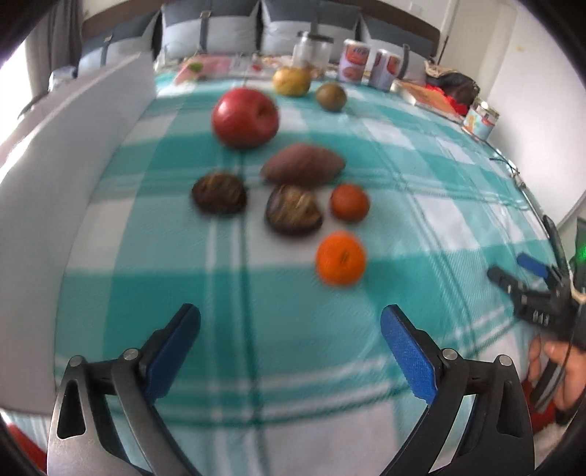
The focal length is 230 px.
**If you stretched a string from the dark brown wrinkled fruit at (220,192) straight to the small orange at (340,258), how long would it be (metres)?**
0.095

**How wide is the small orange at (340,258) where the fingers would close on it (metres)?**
0.032

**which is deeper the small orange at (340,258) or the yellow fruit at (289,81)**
yellow fruit

